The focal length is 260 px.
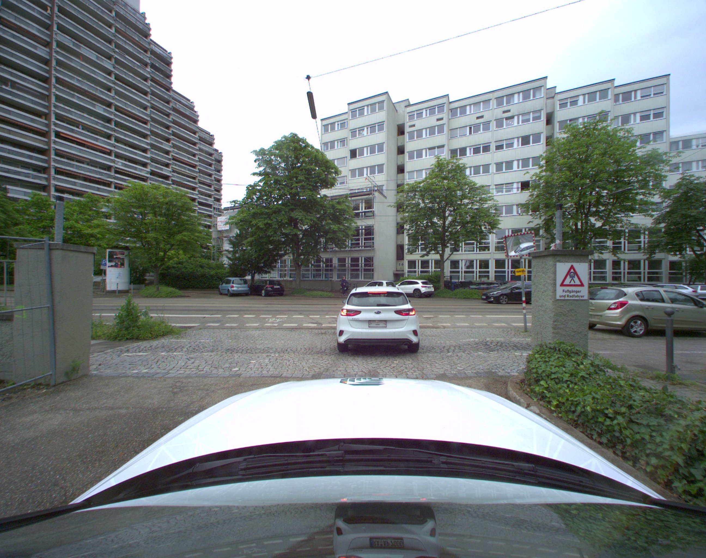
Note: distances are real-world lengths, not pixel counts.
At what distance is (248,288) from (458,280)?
26158 millimetres

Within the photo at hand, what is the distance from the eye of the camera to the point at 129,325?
7.01 m

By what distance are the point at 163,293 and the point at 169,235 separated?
18.3 ft

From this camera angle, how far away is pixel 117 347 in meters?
6.05

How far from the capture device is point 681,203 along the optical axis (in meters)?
25.0

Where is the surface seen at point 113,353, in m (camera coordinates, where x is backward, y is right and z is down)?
(-5.50, -5.10, 1.57)

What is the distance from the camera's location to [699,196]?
924 inches

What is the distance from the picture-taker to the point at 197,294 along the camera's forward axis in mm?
24575

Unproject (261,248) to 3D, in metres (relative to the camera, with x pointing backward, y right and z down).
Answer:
(-24.32, -8.93, -2.58)

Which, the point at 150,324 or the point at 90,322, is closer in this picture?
the point at 90,322

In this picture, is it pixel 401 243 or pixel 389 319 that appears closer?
pixel 389 319

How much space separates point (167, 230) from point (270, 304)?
15.1 m

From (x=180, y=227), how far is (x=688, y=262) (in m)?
56.0

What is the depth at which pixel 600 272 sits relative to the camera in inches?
1363

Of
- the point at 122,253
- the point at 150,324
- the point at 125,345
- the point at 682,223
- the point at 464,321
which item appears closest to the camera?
the point at 125,345

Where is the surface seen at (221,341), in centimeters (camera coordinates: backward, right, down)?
(-679, -350, 162)

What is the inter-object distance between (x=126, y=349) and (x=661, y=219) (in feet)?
144

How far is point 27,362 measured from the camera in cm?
365

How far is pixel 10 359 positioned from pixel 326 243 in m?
24.7

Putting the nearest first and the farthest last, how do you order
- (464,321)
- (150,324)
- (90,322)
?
(90,322)
(150,324)
(464,321)

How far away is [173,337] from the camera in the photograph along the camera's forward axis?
729 cm

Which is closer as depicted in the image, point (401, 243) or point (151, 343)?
point (151, 343)

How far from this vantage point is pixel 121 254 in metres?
23.6
